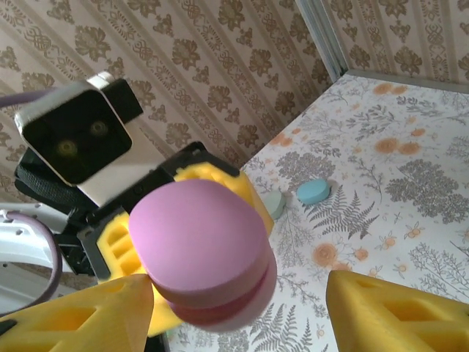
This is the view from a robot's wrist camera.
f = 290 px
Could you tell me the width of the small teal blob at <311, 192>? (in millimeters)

42 mm

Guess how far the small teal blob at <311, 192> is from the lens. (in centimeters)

52.9 cm

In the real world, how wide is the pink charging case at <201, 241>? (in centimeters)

3.9 cm

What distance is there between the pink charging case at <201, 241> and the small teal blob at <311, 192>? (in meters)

0.465 m

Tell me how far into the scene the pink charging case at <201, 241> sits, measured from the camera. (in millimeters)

90 mm

